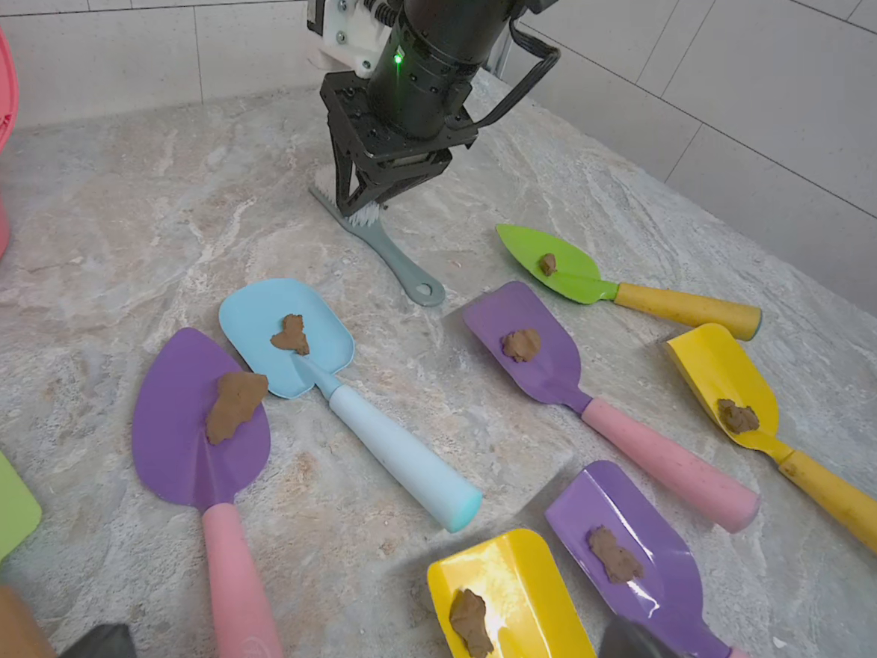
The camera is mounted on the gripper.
(1) A vertical line starts at the photo's centre and slides sideways. To cross the light-green hand trowel seen at (577, 282) before reaching a side edge, which way should it slide, right or left?
Solution: right
(2) Suppose the image is cut down the middle and the two halves trade places. Would the light-green hand trowel seen at (577, 282) then sit in the right-hand half?
Solution: no
